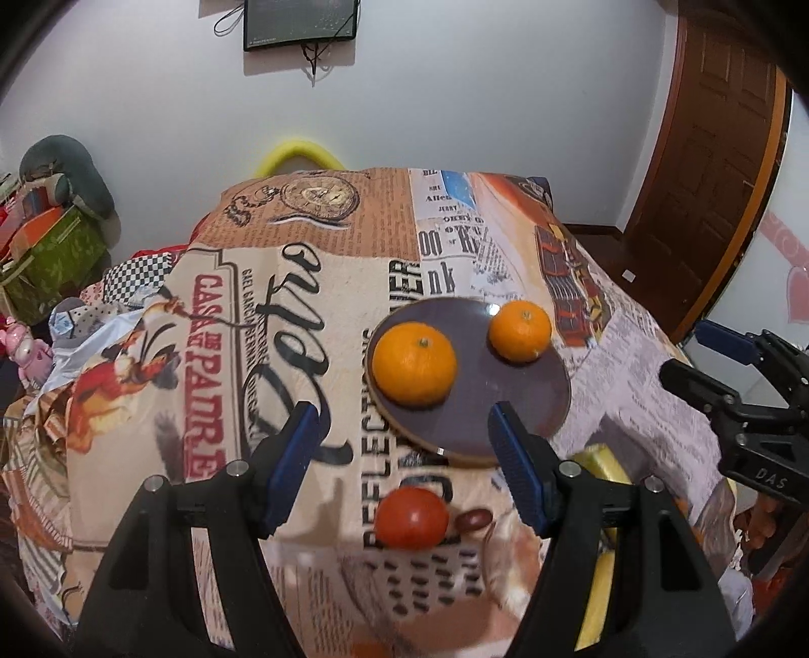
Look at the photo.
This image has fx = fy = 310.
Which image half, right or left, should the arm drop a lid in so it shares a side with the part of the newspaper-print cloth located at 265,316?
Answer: Left
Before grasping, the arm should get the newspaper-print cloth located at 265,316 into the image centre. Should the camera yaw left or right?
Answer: Left
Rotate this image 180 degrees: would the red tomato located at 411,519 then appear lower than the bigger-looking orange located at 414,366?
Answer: No
